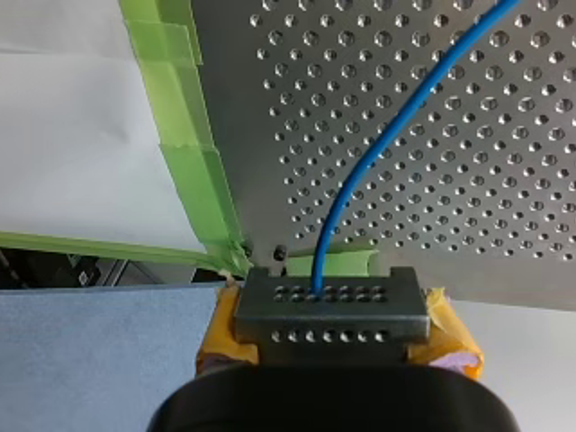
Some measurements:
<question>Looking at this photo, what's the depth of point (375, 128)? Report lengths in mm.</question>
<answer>340 mm, roughly.</answer>
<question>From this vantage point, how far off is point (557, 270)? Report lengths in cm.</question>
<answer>39.5 cm, roughly.</answer>
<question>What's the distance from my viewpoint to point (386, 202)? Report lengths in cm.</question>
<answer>Approximately 38.5 cm.</answer>
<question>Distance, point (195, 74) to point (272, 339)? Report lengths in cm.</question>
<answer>26.0 cm</answer>
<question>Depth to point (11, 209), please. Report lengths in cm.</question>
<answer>It's roughly 51.7 cm from the lens.</answer>
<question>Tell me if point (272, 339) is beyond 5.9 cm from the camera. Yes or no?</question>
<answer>yes</answer>
